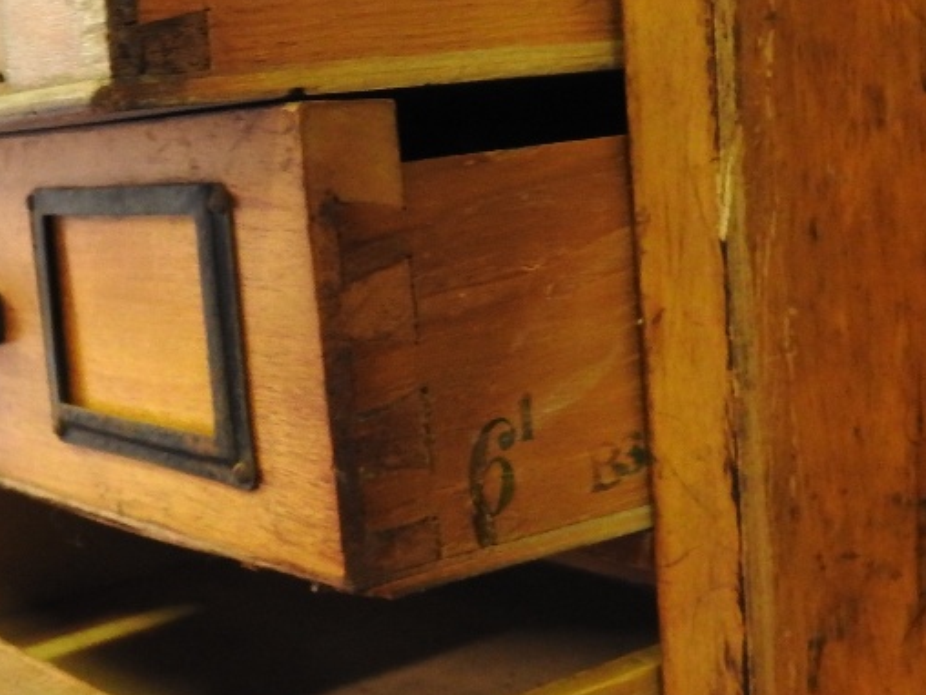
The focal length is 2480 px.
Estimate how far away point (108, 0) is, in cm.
67.7
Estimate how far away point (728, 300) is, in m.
0.734
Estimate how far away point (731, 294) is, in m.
0.733
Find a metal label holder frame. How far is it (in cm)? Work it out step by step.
Location: (219, 331)
Edges: (113, 188), (205, 477)
Apparent size = sqrt((205 - 113)^2 + (477 - 188)^2) = 303 px
Real size ≈ 9.2 cm
Distance = focal length * real size / apparent size = 2480 * 9.2 / 303 = 75.3 cm
